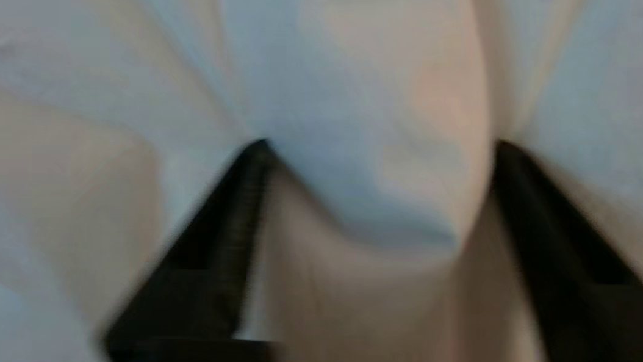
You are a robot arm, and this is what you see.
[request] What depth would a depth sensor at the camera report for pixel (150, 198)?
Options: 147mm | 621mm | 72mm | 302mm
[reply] 147mm
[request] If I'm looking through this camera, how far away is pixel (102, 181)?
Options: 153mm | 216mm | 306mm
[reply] 153mm
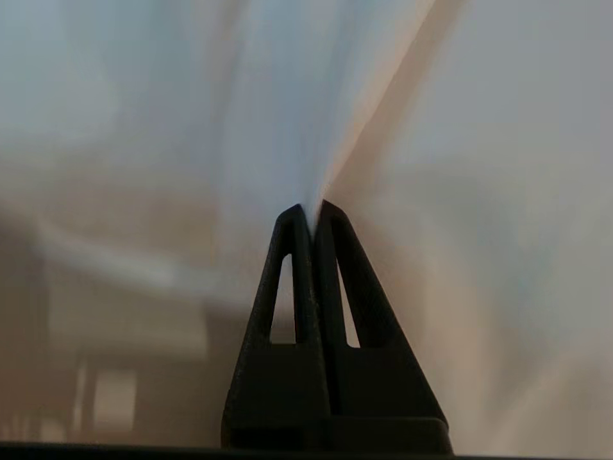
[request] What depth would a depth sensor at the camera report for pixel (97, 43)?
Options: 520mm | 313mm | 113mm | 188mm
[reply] 188mm
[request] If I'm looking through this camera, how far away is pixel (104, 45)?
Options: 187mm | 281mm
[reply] 187mm
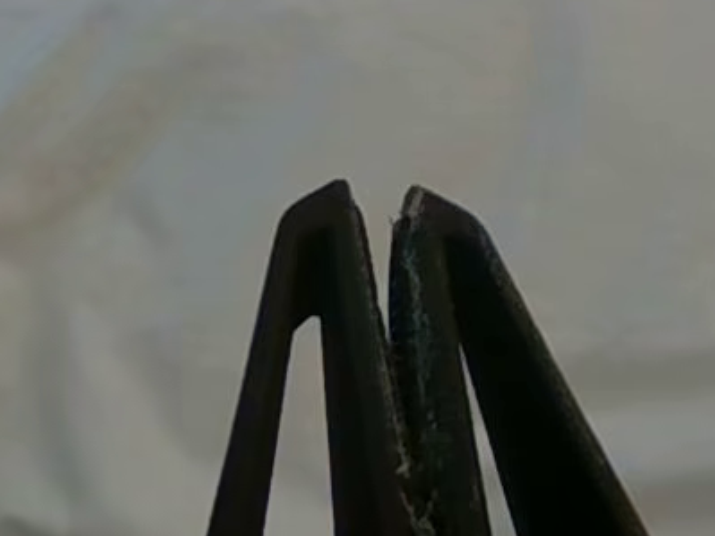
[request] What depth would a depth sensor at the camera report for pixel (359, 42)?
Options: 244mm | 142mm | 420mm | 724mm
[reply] 420mm
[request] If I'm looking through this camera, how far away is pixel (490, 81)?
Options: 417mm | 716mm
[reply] 417mm
